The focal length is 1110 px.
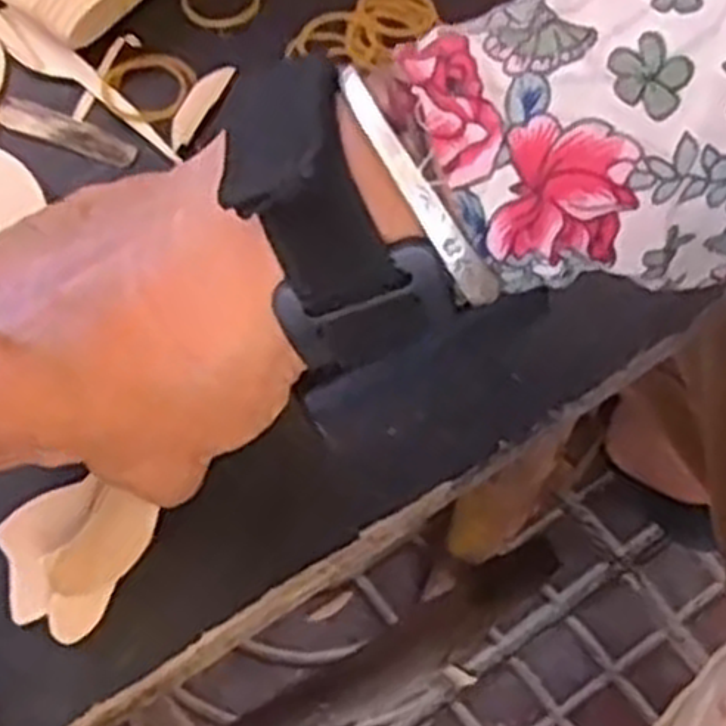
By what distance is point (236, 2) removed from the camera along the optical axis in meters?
0.44

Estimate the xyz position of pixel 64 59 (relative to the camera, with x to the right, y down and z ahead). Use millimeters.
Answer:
(-108, -109, 419)

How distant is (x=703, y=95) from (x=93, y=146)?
244 mm

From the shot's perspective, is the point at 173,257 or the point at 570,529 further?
the point at 570,529

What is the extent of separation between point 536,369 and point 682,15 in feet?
0.50

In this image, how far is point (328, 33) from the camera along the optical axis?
0.43m

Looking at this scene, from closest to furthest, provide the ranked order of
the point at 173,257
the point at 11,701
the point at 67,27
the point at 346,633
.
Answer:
the point at 173,257, the point at 11,701, the point at 67,27, the point at 346,633

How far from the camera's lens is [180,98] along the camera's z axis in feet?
1.35

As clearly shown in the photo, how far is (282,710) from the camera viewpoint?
22.89 inches

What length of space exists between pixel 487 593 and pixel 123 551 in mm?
345

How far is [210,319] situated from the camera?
23.9cm

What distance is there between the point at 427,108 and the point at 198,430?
91 mm

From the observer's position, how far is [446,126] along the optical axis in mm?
224

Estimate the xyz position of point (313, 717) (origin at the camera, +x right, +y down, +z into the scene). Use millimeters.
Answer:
(-26, 188, 578)

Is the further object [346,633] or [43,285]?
[346,633]

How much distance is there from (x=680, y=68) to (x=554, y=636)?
595 mm

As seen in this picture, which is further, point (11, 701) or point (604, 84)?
point (11, 701)

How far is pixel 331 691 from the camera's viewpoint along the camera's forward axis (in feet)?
1.92

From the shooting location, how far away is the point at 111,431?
259 millimetres

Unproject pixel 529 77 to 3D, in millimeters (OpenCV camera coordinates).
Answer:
(33, -56, 223)

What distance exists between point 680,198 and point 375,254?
64 mm

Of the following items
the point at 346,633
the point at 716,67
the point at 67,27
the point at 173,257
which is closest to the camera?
the point at 716,67

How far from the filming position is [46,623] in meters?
0.31
